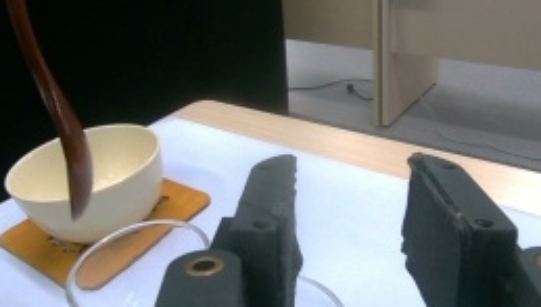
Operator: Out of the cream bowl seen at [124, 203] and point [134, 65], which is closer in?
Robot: cream bowl seen at [124, 203]
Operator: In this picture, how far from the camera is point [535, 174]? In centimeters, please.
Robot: 42.6
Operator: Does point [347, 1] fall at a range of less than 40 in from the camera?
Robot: no
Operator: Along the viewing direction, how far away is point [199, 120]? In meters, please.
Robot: 0.641
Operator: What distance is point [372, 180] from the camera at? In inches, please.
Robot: 16.8
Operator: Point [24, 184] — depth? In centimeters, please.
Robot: 38.9
